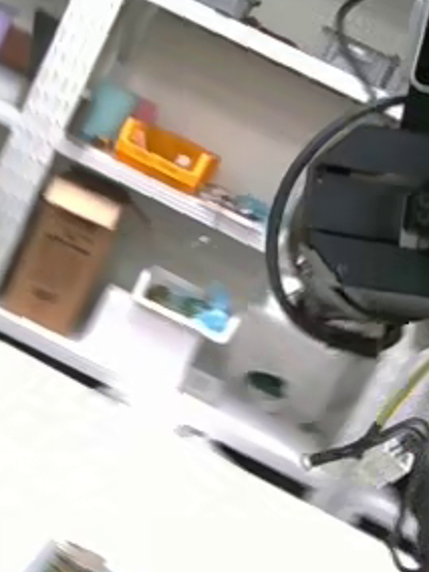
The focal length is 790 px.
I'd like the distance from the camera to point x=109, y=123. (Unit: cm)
256

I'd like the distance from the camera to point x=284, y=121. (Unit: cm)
271

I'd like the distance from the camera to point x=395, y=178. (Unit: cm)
30

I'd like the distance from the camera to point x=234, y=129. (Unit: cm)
274

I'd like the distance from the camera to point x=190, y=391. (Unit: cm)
265

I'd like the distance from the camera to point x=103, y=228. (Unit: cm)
248

